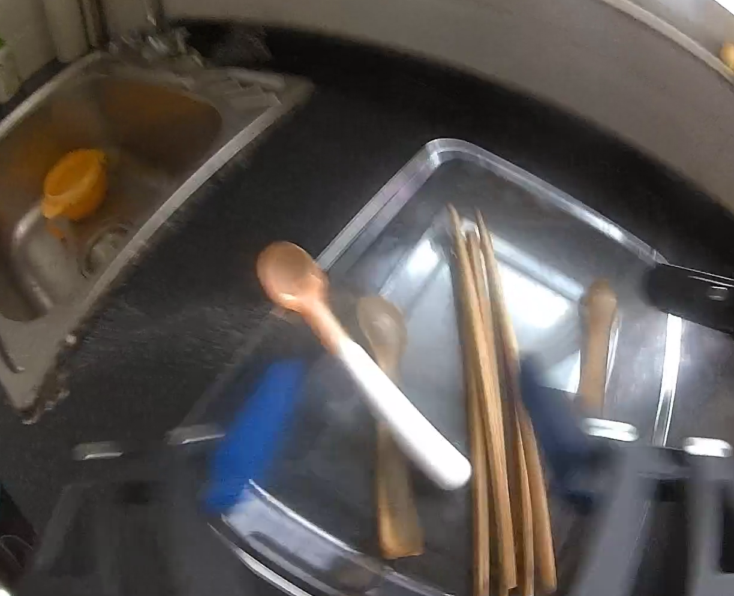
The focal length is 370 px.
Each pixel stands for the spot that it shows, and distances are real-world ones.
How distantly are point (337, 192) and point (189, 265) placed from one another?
0.121 m

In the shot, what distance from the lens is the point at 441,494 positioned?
16.8cm

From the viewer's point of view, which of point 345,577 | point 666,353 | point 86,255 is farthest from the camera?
point 86,255

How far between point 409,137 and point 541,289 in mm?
179

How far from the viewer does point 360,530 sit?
0.515 feet

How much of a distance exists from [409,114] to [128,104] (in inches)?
15.42

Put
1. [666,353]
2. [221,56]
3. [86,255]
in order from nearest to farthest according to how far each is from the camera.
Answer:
1. [666,353]
2. [221,56]
3. [86,255]

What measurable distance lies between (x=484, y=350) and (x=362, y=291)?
0.078 meters

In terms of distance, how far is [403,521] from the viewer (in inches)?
6.18

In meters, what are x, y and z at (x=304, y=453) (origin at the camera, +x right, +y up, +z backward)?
(-0.033, -0.080, -0.176)

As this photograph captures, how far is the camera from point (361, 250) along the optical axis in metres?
0.196

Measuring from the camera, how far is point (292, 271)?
0.533 ft

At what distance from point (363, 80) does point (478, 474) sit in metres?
0.387

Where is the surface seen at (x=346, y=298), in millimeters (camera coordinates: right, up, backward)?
(-11, -1, -203)

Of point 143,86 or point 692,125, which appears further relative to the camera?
point 143,86

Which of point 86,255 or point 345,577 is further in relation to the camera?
point 86,255

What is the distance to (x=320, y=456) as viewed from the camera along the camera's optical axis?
17.6 centimetres

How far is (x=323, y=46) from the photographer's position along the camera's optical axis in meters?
0.353

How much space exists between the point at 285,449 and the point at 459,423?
0.093 m

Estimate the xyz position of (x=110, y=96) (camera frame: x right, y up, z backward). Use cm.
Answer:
(-39.0, 28.0, -38.5)

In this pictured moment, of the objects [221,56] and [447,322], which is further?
[221,56]

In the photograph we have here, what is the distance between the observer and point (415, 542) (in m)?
0.152

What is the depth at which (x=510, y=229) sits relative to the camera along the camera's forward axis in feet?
0.824
